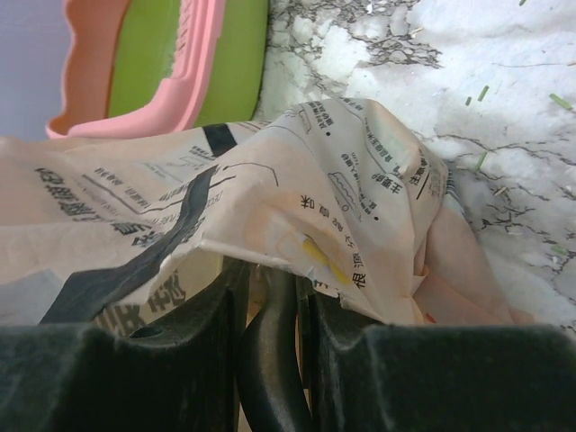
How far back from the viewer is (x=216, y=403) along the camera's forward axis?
0.256 feet

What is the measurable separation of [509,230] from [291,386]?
0.513ft

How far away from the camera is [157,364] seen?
0.046m

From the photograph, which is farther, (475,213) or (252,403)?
(475,213)

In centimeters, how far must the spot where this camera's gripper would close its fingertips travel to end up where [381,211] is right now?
5.2

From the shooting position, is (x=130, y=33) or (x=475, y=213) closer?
(x=475, y=213)

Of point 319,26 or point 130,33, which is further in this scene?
point 130,33

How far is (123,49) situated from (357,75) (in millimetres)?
481

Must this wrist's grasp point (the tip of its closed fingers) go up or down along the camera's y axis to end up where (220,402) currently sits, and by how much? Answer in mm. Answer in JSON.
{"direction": "down", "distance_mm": 25}

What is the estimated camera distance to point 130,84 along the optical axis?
1.970ft

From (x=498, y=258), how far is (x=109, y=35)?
25.09 inches

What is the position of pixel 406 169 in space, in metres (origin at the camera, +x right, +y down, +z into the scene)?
(0.054, -0.022, 0.165)

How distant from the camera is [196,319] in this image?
0.266ft

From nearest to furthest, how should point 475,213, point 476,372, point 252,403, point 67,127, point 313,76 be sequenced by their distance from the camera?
point 476,372, point 252,403, point 475,213, point 313,76, point 67,127

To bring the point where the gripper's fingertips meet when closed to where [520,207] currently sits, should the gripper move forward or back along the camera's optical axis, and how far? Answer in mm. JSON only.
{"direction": "forward", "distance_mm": 35}

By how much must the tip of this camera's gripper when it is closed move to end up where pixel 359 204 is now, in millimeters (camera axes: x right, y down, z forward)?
(37, -24, 7)

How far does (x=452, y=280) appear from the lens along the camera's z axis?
0.175 m

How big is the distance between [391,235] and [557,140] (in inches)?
4.07

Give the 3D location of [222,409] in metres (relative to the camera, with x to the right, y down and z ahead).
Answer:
(-0.016, 0.047, 0.085)

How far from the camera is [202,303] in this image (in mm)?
92

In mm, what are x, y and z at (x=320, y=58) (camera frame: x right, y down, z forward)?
(28, -144, 318)

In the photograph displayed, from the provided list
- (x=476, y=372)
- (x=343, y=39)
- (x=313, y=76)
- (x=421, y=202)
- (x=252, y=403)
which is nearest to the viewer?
(x=476, y=372)

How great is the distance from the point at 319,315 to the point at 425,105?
0.642ft

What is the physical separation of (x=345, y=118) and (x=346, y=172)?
0.111 ft

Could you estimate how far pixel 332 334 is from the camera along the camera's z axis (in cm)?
6.8

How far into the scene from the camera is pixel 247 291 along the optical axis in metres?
0.129

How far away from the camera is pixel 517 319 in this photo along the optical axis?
7.06 inches
